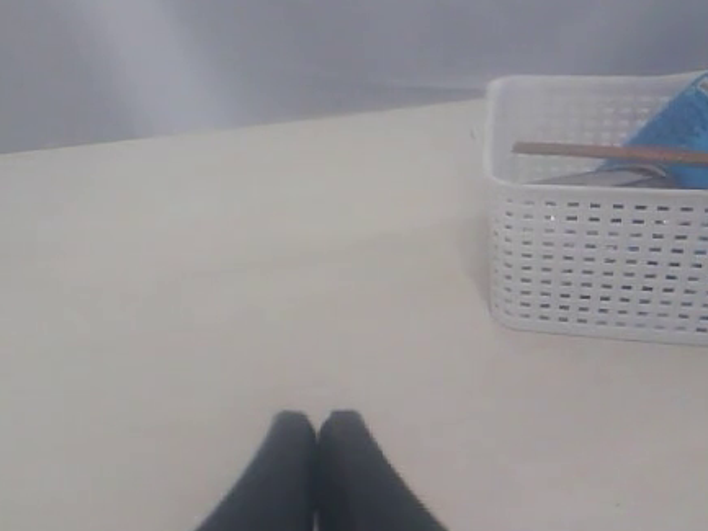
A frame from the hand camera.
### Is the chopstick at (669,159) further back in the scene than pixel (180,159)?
no

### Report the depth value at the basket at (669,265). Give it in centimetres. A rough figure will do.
40 cm

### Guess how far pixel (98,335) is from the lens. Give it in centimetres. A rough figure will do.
45 cm

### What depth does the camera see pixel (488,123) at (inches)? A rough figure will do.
18 in

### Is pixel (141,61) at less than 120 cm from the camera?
yes

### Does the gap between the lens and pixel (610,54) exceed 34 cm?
yes

